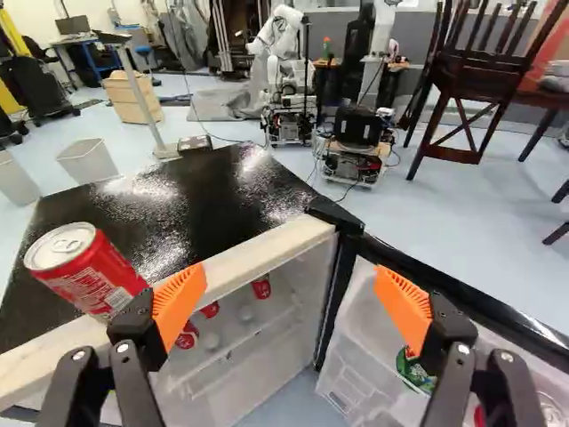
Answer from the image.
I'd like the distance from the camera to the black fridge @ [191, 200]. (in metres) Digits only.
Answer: 0.40
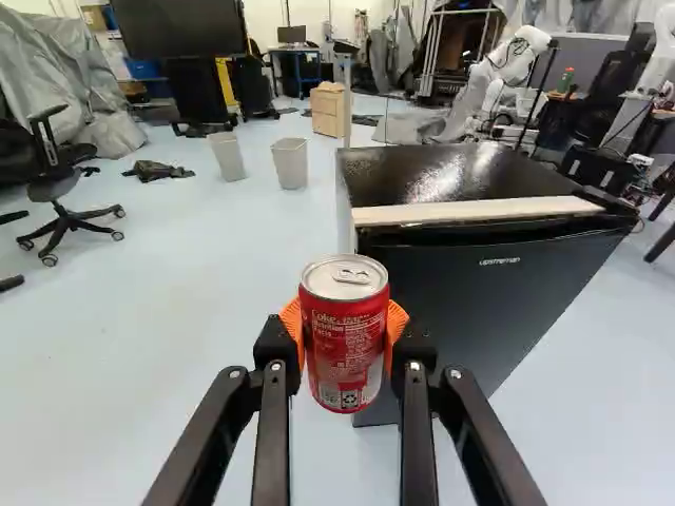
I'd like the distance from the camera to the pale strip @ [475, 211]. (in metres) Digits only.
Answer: 0.42
